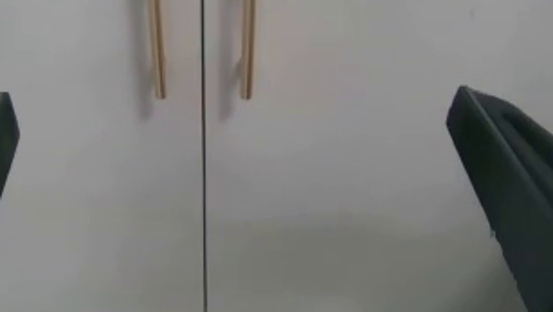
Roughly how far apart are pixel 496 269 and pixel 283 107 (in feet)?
1.284

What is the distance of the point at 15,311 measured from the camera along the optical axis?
2.567ft

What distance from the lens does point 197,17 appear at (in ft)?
1.695

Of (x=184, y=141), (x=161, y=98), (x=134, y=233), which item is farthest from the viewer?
(x=134, y=233)

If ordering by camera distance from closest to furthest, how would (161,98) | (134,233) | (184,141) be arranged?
(161,98)
(184,141)
(134,233)

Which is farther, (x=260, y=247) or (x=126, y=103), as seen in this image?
(x=260, y=247)

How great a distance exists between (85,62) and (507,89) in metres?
0.410

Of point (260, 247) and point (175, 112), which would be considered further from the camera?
point (260, 247)

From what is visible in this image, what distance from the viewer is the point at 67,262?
0.723 meters

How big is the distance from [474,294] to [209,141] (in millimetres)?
445

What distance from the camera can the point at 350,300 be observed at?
82.4cm

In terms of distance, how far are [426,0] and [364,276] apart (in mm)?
391

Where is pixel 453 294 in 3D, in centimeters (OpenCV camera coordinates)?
(23.1, 18.5, 83.0)

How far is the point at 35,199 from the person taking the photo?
2.121ft

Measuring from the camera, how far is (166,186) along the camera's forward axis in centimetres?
65.3

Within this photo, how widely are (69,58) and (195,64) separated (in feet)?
0.392

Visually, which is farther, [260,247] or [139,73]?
[260,247]

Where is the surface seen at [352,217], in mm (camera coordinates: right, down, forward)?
(85, 71, 711)

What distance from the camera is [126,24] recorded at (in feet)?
1.686

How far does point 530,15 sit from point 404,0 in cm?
11.7

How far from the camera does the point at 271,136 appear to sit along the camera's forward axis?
0.617 metres

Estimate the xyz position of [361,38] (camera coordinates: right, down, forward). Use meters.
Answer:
(0.075, -0.107, 0.549)

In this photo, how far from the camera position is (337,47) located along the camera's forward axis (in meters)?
0.554
